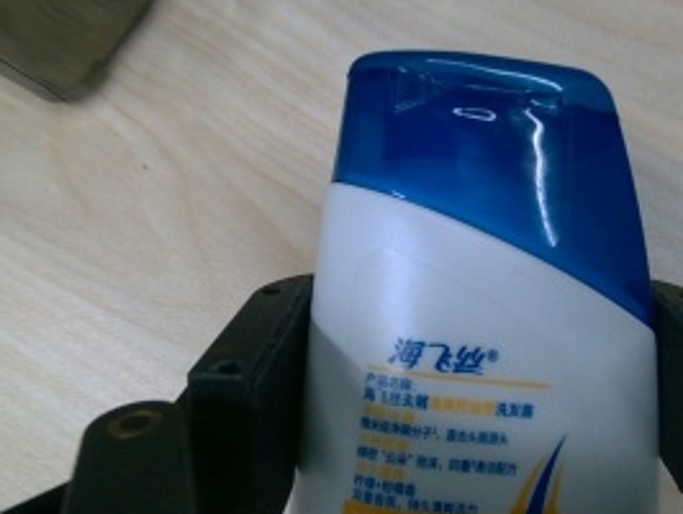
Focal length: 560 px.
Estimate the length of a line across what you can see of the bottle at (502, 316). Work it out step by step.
Real size ≈ 4.9 cm
Edges: (311, 316), (648, 316)
Size in the image = 648 - 311 = 337 px
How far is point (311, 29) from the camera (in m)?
0.14
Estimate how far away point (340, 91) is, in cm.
13.4
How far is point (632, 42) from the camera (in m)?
0.13
